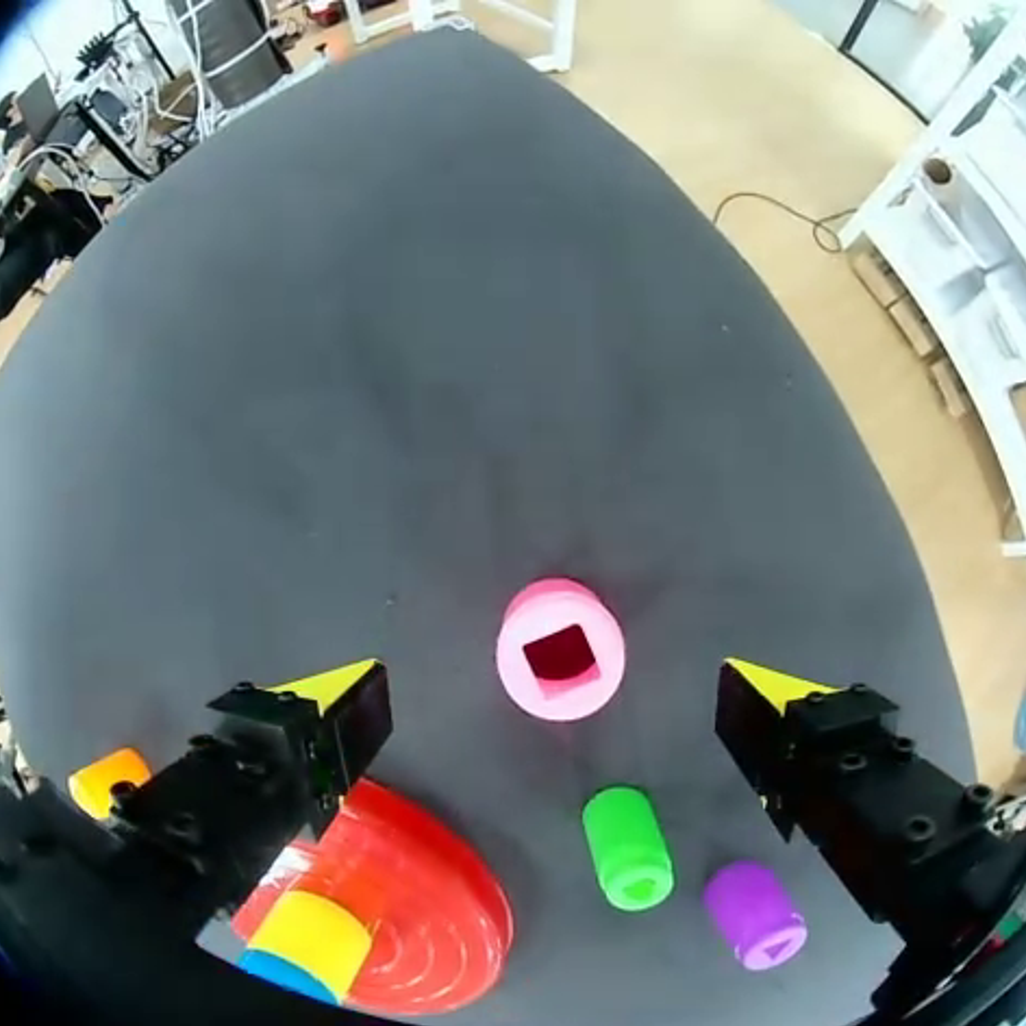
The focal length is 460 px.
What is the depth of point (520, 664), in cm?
11.5
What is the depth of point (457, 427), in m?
0.176
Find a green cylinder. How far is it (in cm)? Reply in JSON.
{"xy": [627, 842], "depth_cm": 12.5}
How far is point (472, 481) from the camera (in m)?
0.174
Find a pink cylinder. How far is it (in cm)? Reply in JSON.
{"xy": [559, 651], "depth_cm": 11.9}
